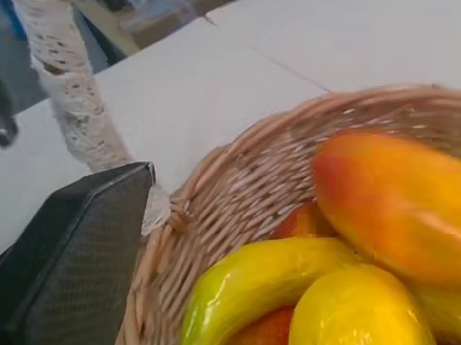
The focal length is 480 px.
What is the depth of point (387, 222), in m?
0.179
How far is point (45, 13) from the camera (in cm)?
13.1
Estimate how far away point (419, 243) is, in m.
0.172
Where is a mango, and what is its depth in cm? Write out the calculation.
Pixel: (400, 198)
Edge pixels: (399, 273), (442, 152)
Span in pixels = √((442 − 399)² + (273 − 152)²) = 128 px
Actual span ≈ 5.2 cm
Distance from the camera = focal length × actual span / span in pixels = 480 × 5.2 / 128 = 19.5 cm
